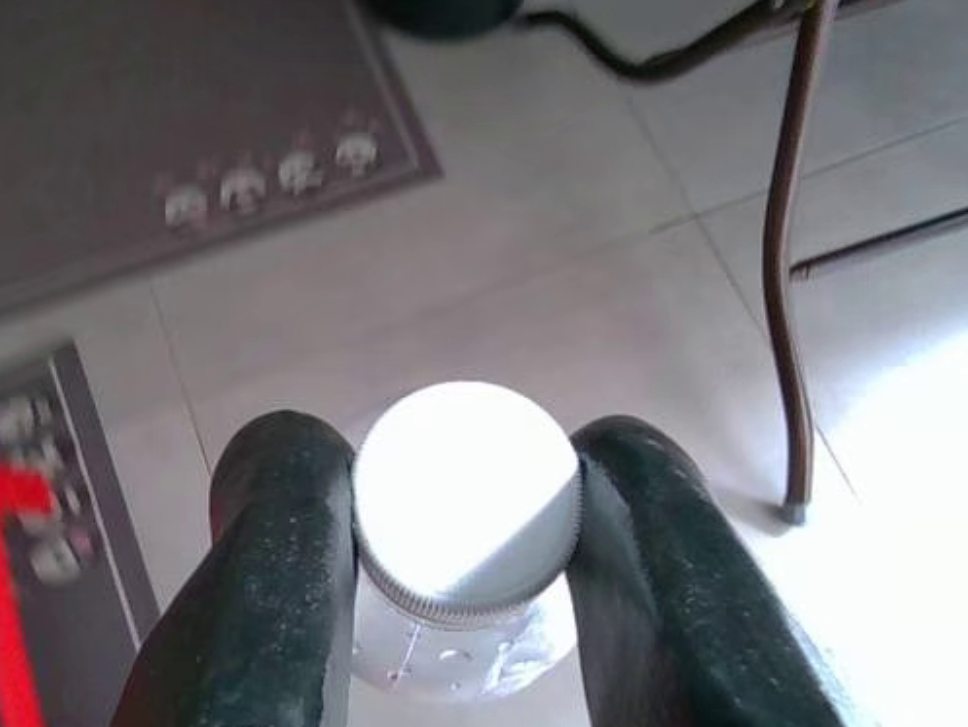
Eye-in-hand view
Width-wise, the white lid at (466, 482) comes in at 2.6 centimetres.
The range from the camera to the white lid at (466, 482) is 9.2 centimetres.
